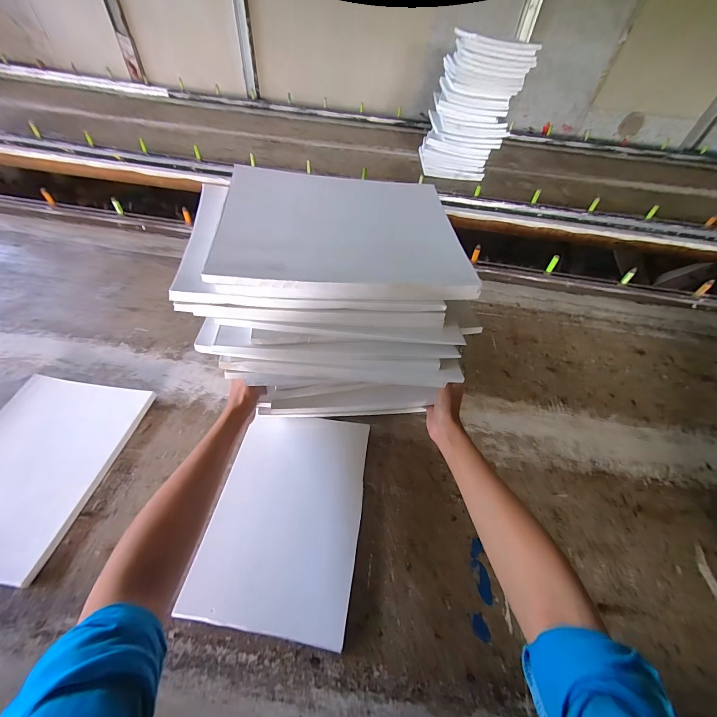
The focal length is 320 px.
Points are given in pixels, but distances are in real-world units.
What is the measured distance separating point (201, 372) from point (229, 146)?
1.077m

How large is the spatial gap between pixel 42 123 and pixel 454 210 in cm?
152.0

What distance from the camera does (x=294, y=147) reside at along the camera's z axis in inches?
51.16

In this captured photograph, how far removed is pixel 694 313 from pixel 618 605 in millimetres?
806

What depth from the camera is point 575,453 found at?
1.761ft

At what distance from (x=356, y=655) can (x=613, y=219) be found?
4.416 ft

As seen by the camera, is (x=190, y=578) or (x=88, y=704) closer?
(x=88, y=704)

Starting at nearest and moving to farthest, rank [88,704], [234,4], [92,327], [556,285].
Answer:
[88,704] < [92,327] < [556,285] < [234,4]

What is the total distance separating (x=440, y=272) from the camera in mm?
346

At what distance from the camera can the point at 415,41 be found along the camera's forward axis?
1635 mm

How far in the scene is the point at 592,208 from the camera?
3.377 feet

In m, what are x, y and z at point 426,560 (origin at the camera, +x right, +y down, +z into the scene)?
(0.091, 0.270, 0.427)

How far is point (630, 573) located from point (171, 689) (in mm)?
577

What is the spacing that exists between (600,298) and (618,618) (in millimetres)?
699

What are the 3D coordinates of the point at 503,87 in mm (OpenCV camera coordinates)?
(460, -860, 1010)

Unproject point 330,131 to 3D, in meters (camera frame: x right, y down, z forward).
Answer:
(-0.130, -1.061, 1.487)

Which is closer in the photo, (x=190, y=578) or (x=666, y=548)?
(x=190, y=578)

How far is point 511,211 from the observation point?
1.066 meters

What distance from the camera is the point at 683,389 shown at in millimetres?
643

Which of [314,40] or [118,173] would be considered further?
[314,40]

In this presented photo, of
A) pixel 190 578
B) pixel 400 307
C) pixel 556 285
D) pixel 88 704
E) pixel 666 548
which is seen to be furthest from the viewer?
pixel 556 285

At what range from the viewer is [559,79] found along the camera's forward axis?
1664 millimetres

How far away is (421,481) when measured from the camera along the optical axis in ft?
1.613
